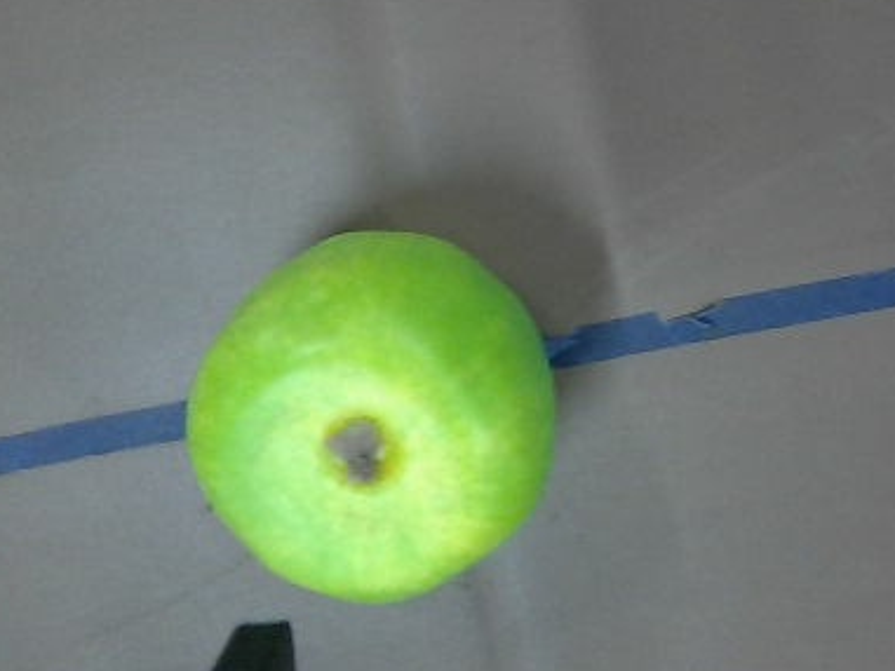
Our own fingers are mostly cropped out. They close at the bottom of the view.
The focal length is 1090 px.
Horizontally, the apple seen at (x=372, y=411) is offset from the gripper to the left.
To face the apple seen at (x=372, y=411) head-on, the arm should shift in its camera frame up.
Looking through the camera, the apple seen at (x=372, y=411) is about 212 mm away.
